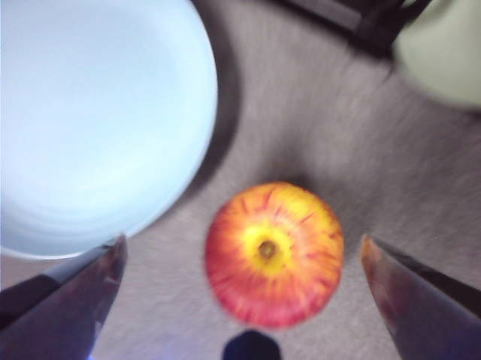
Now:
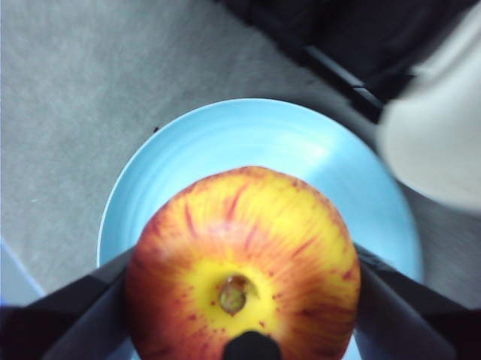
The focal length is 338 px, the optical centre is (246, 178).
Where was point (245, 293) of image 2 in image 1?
moved
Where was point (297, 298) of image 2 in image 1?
moved
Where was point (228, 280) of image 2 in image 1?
moved
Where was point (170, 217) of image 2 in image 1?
moved
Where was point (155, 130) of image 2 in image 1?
out of view
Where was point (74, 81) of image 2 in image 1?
out of view
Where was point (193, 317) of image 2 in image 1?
moved
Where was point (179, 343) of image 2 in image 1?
moved
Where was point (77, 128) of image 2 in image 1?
out of view
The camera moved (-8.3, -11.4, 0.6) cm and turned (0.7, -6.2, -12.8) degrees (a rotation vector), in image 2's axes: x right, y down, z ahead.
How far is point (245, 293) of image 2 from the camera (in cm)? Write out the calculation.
Same point in image 1: it moved, so can't triangulate
Depth ≈ 8.5 cm
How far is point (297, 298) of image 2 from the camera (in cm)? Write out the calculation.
Same point in image 1: it moved, so can't triangulate
Depth ≈ 8.2 cm
